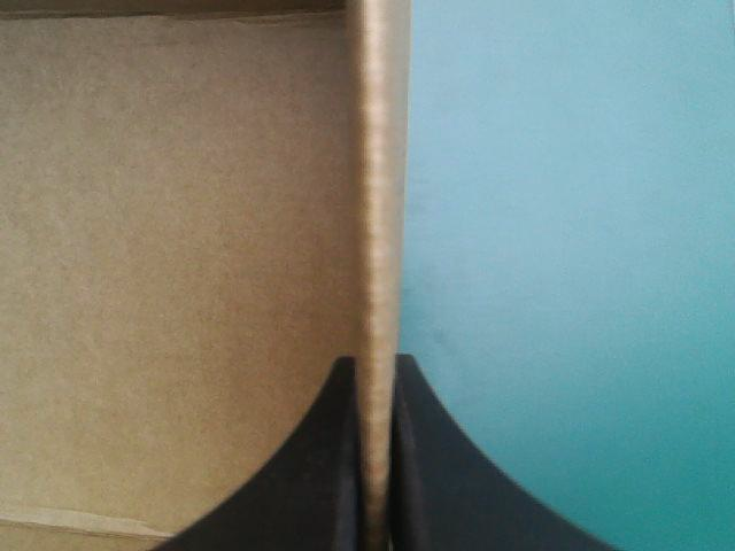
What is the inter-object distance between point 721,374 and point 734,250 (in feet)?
0.16

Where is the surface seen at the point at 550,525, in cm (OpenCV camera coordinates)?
(2.0, 3.1, 6.4)

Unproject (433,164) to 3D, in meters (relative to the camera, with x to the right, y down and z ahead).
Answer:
(0.027, -0.034, 0.227)

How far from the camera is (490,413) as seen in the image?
0.761 ft

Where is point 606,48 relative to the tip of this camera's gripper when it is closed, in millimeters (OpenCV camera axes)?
(92, -110, 100)

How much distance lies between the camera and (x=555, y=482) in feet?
0.76

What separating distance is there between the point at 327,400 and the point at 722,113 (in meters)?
0.21

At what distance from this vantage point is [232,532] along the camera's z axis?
0.204ft

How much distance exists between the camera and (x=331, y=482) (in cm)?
7.4

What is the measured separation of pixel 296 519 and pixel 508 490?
2.7 cm

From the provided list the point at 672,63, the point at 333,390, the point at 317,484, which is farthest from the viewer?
the point at 672,63

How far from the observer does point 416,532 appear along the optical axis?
63 millimetres

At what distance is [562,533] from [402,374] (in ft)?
0.16

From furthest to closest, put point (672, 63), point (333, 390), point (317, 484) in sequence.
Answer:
point (672, 63), point (333, 390), point (317, 484)

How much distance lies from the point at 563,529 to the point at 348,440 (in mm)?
33

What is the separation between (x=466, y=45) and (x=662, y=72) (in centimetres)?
7.6

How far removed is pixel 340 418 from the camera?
0.09 metres

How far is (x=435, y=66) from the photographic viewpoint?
226 mm

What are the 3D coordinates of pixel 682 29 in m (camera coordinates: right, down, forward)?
(0.121, -0.084, 0.218)

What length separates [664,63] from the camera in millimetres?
221

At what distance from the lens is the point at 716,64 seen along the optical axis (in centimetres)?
21.9

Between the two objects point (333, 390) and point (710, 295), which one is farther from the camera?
point (710, 295)

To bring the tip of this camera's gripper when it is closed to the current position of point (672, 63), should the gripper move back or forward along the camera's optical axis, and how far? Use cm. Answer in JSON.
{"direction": "forward", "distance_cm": 9.8}

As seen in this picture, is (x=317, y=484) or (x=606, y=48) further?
(x=606, y=48)

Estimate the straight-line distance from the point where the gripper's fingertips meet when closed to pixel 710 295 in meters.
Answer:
0.17

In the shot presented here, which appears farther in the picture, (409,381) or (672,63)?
(672,63)
